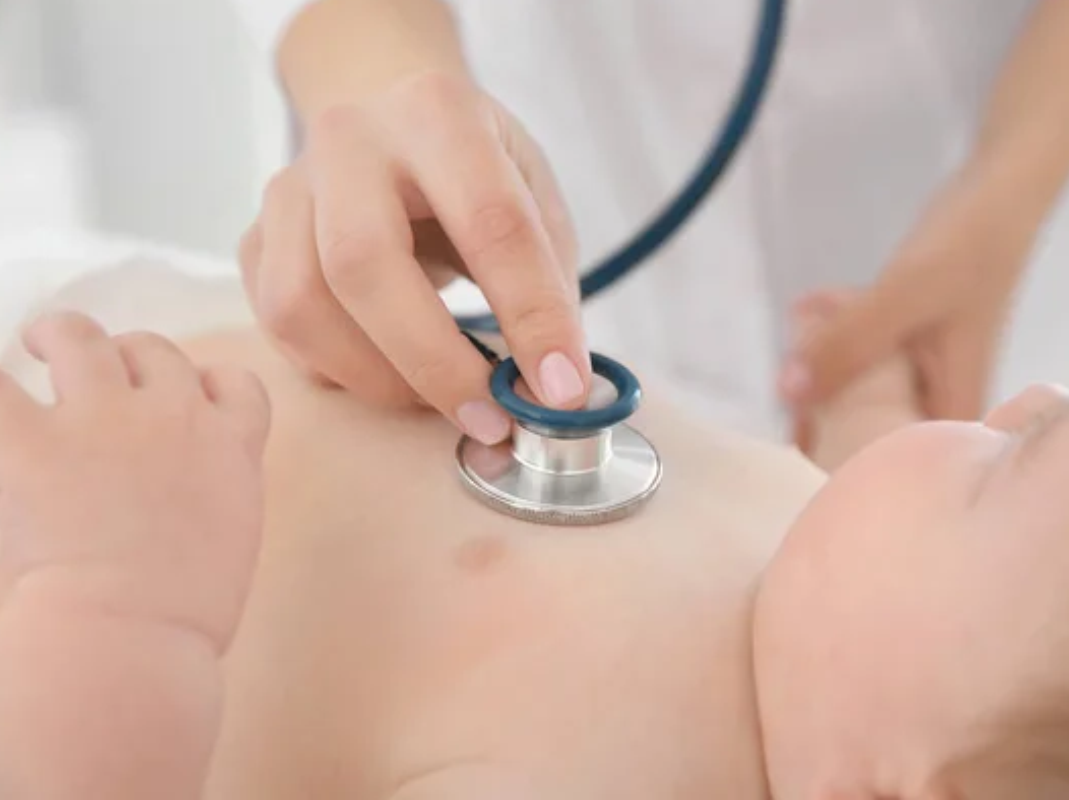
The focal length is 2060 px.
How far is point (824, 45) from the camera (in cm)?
65.7
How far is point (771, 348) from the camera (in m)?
0.69
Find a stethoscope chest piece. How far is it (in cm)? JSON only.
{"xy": [566, 457], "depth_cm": 46.4}
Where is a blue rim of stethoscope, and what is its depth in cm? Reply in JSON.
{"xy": [570, 417], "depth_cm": 44.7}
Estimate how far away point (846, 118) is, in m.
0.67
